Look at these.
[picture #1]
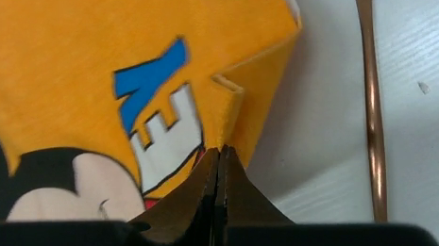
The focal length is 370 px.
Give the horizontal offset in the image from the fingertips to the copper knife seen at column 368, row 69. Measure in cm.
7.9 cm right.

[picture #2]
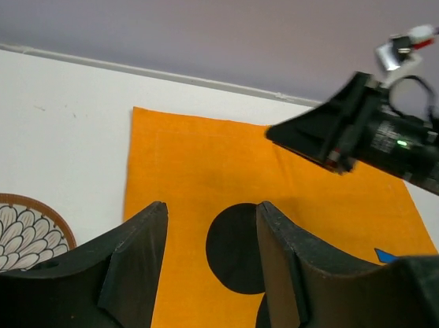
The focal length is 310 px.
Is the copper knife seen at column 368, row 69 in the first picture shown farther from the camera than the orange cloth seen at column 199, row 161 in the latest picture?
No.

